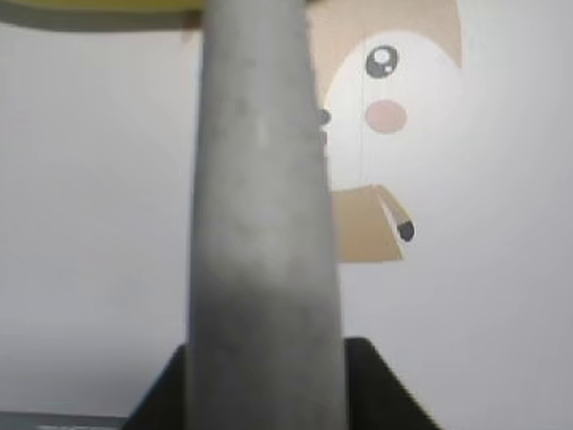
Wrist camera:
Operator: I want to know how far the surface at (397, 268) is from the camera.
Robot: Approximately 24.7 cm.
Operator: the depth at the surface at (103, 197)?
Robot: Approximately 24.5 cm.
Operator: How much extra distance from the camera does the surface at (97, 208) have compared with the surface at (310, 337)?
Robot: Approximately 16.2 cm.
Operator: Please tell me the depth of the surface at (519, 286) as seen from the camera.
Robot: Approximately 24.8 cm.
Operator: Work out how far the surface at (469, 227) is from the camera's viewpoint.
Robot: Approximately 24.7 cm.
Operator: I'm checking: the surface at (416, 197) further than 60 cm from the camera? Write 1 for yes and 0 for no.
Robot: 0
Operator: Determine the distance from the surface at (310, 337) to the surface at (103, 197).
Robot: Approximately 17.4 cm.
